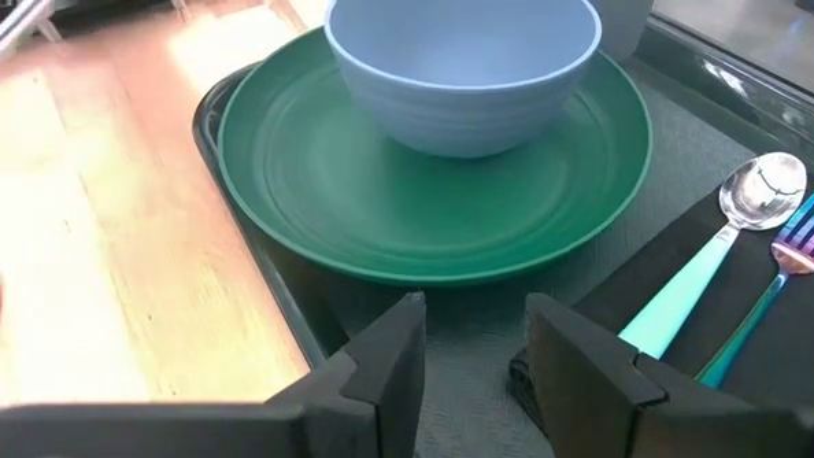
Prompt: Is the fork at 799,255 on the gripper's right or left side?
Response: right

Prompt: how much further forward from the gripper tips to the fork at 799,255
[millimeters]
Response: 122 mm more.

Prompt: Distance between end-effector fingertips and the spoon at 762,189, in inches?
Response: About 8.8 in straight-line.

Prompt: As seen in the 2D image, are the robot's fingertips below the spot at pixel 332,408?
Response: No.

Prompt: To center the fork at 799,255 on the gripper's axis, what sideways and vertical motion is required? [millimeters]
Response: The gripper should go 184 mm to the right and 32 mm down.

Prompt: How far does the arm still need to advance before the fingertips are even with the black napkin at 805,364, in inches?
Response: 2.9 in.

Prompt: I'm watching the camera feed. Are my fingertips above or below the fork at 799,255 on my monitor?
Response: In the image, the fingertips are below the fork at 799,255.

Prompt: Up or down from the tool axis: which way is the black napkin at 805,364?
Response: Move the gripper down.

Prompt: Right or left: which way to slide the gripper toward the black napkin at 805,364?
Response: Right, that's it.

